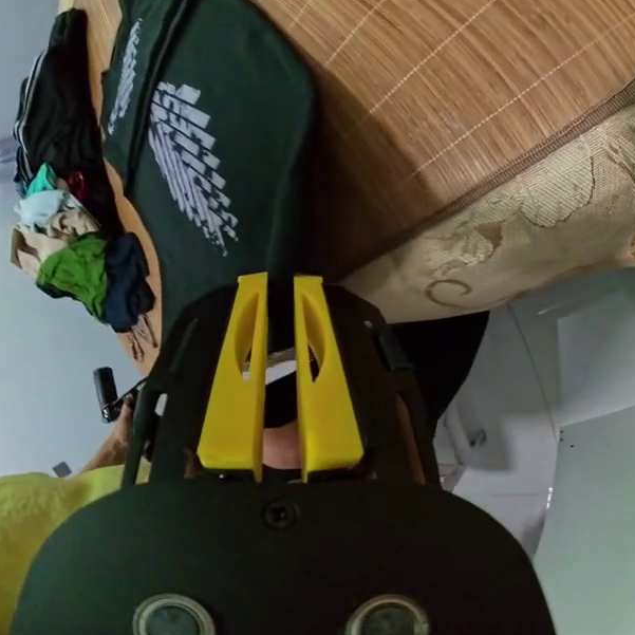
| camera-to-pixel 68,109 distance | 491 mm |
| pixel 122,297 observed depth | 798 mm |
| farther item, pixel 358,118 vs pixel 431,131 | pixel 358,118 |
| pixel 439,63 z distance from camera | 157 mm |
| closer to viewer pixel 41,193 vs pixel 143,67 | pixel 143,67 |
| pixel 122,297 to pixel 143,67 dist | 686 mm |
